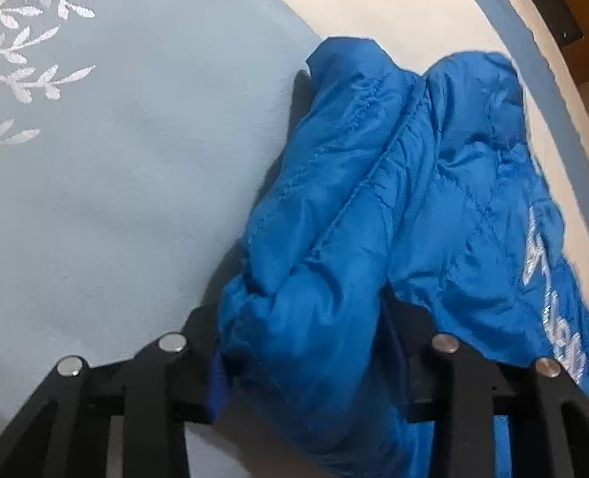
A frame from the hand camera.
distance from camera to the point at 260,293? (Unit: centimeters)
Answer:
9.9 cm.
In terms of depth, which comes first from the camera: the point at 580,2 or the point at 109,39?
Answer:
The point at 109,39.
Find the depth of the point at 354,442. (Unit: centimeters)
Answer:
10.5 cm.
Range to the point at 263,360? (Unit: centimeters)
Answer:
9.1 cm.
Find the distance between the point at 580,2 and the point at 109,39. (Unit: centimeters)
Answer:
233.5 cm.
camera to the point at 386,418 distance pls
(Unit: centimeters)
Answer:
10.4 cm.
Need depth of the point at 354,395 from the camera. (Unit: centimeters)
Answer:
9.9 cm.
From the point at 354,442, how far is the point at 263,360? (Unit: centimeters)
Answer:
4.8 cm.
